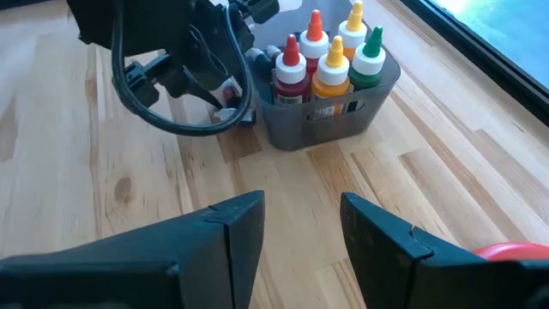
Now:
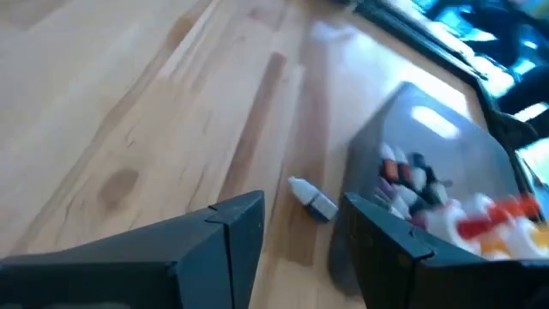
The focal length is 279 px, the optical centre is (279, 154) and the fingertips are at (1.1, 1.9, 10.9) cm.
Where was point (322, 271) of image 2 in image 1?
[270, 149]
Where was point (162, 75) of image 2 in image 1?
[101, 118]
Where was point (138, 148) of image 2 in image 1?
[119, 165]
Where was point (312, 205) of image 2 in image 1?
[243, 120]
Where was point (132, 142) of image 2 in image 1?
[113, 165]
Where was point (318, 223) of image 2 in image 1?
[252, 127]
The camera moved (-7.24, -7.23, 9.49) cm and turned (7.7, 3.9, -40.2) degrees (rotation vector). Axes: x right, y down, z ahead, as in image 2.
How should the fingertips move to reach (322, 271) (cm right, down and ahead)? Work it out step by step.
Match in image 1: (270, 149)
Lens distortion: small
Corrected for the turn = (270, 149) rotated by (-7.7, -3.9, 40.2) degrees = (245, 173)
Shift in y = 173 - 271 = -98 px
Pixels from centre = 173 - 154 = 19 px
Depth = (focal length · move down - pixels from centre · move ahead) / shift = (279 · (-7.23) - 19 · 9.49) / (-98) = (-2017.17 - 180.31) / (-98) = -2197.48 / (-98) = 22.4 cm
Right of the camera = (x - centre x) · depth / focal length = (322 - 279) · 22.4 / 279 = 3.5 cm
Down from the camera = (y - centre y) · depth / focal length = (271 - 154) · 22.4 / 279 = 9.4 cm
From the fingertips = (right, down, depth) - fingertips = (3.5, 9.4, 22.4) - (1.1, 1.9, 10.9) = (2.4, 7.5, 11.5) cm
Between the fingers? no
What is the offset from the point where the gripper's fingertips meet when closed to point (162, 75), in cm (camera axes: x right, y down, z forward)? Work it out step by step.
Match in image 1: (101, 118)
Lens distortion: small, but the parallax is too slight for a reliable depth
Depth by eye ≈ 24.6 cm
Right of the camera = (x - centre x) · depth / focal length = (162 - 279) · 24.6 / 279 = -10.3 cm
Down from the camera = (y - centre y) · depth / focal length = (75 - 154) · 24.6 / 279 = -7.0 cm
From the fingertips = (right, down, depth) - fingertips = (-10.3, -7.0, 24.6) - (1.1, 1.9, 10.9) = (-11.4, -8.9, 13.7) cm
Between the fingers? no
